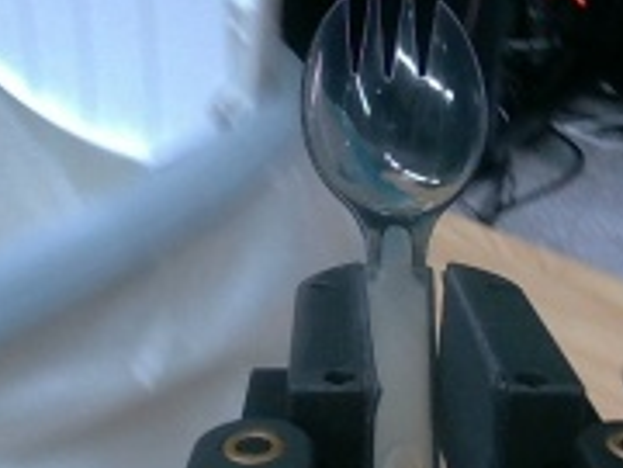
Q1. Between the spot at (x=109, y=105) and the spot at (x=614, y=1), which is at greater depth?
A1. the spot at (x=614, y=1)

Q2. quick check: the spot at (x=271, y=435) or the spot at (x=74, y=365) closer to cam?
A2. Should be the spot at (x=271, y=435).

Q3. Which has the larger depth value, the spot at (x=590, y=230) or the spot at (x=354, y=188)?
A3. The spot at (x=590, y=230), by depth.

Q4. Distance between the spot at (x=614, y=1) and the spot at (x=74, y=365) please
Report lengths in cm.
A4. Somewhere around 213.1 cm.

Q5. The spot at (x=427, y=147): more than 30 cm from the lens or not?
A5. No.

